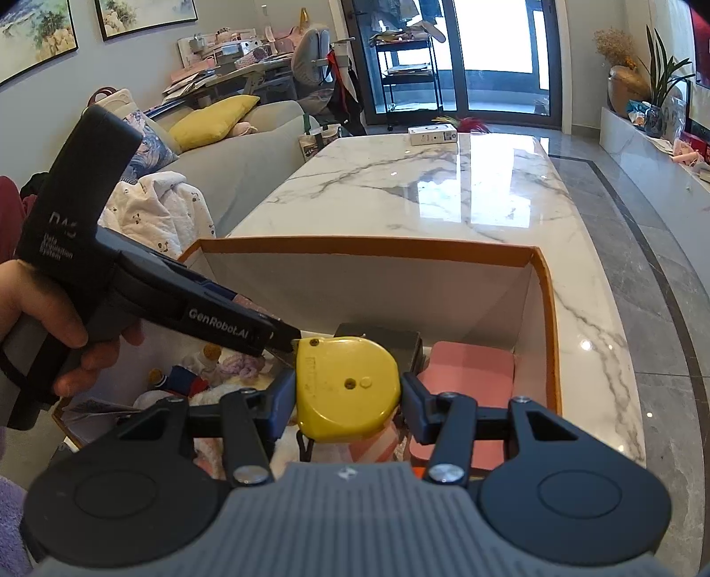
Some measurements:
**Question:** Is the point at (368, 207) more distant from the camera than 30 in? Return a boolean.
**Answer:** False

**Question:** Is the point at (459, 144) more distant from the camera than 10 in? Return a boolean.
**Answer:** True

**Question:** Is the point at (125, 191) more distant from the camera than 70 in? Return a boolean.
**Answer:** False

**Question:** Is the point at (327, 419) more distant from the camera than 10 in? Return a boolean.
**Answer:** False

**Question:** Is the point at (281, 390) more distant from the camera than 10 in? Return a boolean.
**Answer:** False

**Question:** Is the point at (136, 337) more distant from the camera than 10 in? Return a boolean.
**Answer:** False

